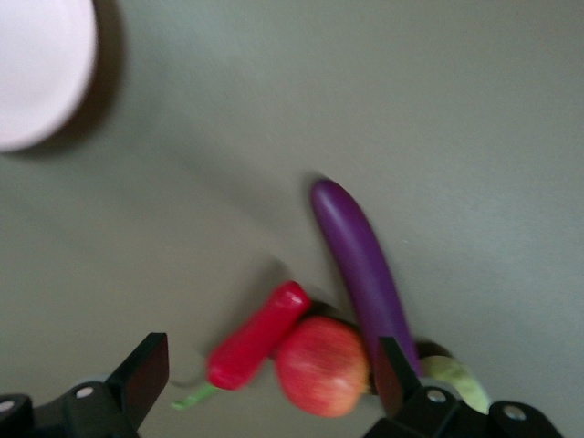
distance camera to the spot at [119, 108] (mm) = 304
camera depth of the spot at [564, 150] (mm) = 281
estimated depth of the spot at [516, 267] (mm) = 302
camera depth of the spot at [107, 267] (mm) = 335
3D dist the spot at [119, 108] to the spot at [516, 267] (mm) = 370
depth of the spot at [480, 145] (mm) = 286
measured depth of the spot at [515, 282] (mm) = 305
